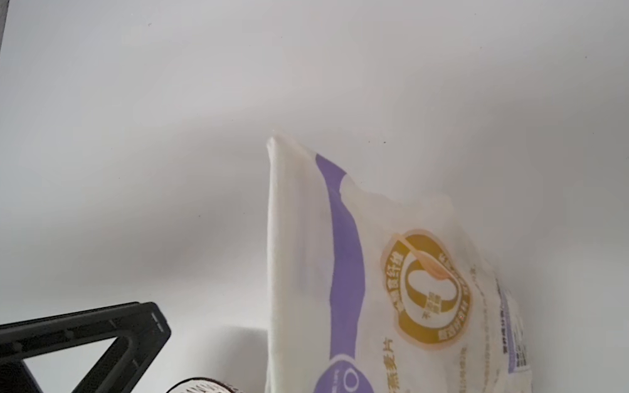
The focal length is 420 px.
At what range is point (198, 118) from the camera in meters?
0.44

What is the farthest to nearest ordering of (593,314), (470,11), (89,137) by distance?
(89,137), (470,11), (593,314)

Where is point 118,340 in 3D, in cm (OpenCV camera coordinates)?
(-8.1, 5.6, 16.6)

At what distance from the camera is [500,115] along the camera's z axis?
29.9 centimetres

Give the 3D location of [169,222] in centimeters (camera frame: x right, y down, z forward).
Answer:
(-14.7, 2.7, 42.4)

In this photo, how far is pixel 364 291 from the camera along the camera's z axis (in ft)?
0.38

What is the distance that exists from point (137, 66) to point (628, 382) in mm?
533

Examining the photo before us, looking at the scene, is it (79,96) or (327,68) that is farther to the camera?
(79,96)

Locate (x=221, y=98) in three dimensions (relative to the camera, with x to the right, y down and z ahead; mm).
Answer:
(-93, -87, 433)

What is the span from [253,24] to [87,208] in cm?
27.3

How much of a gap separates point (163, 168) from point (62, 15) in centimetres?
34.2

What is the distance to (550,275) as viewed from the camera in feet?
0.84

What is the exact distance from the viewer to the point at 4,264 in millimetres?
554

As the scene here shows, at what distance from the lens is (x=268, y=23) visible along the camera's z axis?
428 mm

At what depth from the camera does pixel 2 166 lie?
0.62 metres

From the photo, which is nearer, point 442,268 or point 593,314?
point 442,268

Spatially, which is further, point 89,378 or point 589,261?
point 589,261

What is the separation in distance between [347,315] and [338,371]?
0.01 meters

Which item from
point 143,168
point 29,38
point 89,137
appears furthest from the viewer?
point 29,38

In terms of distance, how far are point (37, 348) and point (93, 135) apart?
43.2 cm

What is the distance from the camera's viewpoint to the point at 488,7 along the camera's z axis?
1.065 ft

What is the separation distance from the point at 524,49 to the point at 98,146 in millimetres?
453

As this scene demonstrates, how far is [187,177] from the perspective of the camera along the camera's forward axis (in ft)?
1.40
